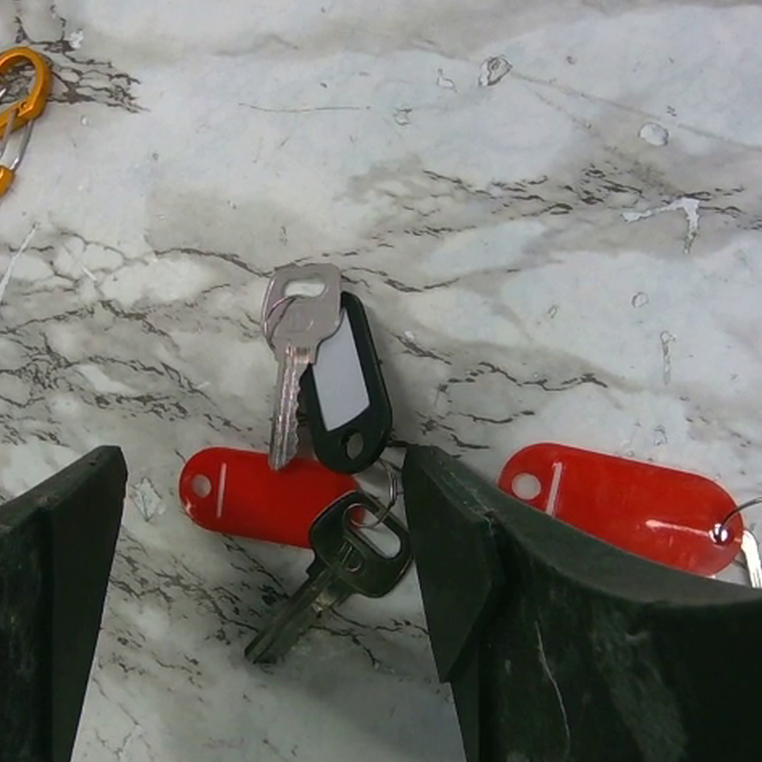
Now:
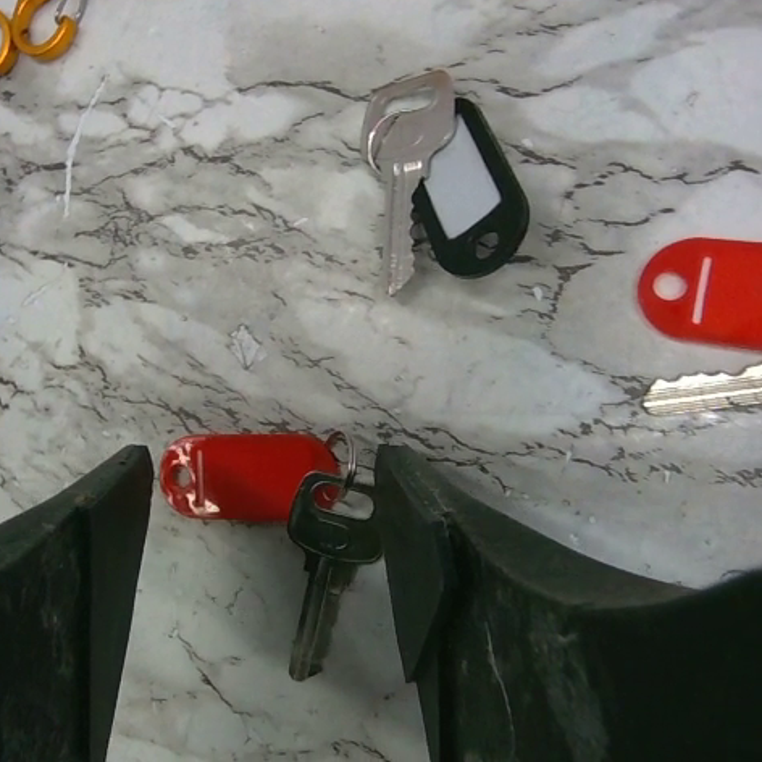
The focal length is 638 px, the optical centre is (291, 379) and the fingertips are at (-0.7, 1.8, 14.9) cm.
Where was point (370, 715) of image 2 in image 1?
out of view
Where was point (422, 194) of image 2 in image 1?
[308, 378]
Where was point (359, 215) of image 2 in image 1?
[256, 385]
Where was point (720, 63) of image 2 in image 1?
[577, 282]
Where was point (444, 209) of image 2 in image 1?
[325, 397]
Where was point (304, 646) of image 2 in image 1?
out of view
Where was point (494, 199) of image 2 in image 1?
[364, 402]
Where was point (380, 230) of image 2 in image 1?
[273, 402]
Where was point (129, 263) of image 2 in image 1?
[46, 406]
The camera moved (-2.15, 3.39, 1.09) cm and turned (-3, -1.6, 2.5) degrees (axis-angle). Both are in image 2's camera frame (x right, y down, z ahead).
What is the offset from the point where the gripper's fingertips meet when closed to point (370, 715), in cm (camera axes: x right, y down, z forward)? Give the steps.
In image 1: out of view, so can't triangulate
Depth ≈ 15.2 cm
Right of the camera = (x - centre x) * depth / focal length = (370 - 291) * 15.2 / 638 = 1.9 cm
Down from the camera = (y - centre y) * depth / focal length = (715 - 379) * 15.2 / 638 = 8.0 cm
From the fingertips = (right, down, depth) - fingertips = (1.9, 8.0, 15.2) - (-0.7, 1.8, 14.9) = (2.6, 6.2, 0.3) cm
Would closing now pinch that exact spot? no
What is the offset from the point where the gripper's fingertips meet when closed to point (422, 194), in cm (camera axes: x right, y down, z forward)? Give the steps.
In image 1: (308, 378)
Lens distortion: small
Corrected for the turn = (308, 378) rotated by (3, 1.6, -2.5) degrees = (325, 343)
Disparity in y = 343 - 194 = 149 px
Pixels from centre = 343 - 379 = -36 px
Depth = (focal length * move down - pixels from centre * move ahead) / disparity = (638 * 3.39 - (-36) * 1.09) / 149 = (2162.82 - (-39.24)) / 149 = 2202.06 / 149 = 14.8 cm
Right of the camera = (x - centre x) * depth / focal length = (422 - 291) * 14.8 / 638 = 3.0 cm
Down from the camera = (y - centre y) * depth / focal length = (194 - 379) * 14.8 / 638 = -4.3 cm
From the fingertips = (right, down, depth) - fingertips = (3.0, -4.3, 14.8) - (-0.7, 1.8, 14.9) = (3.7, -6.1, -0.1) cm
Would closing now pinch that exact spot? no
